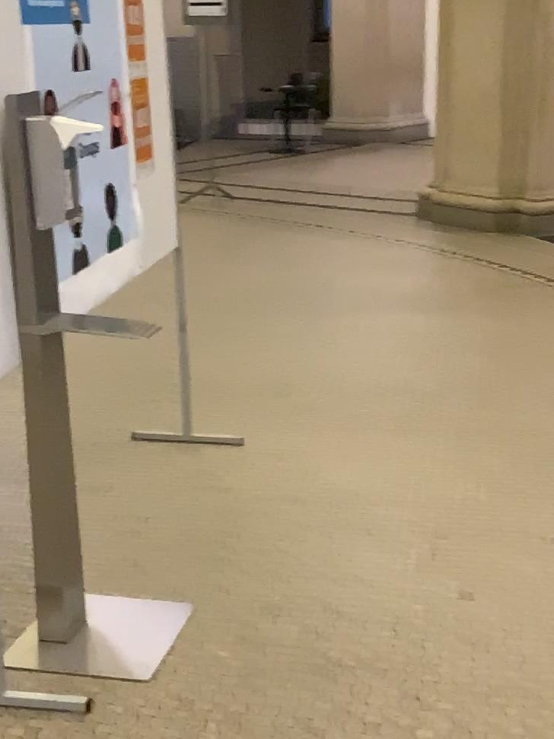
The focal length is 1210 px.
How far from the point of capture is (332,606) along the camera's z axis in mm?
3210

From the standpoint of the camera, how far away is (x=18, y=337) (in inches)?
110

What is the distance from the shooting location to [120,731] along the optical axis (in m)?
2.66

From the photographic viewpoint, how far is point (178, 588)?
333 centimetres

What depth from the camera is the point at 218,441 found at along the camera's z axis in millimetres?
4424

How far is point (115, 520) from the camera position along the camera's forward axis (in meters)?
3.78

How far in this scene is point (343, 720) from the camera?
8.81 ft

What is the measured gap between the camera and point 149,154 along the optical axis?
4012 mm

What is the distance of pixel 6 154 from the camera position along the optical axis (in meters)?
2.68
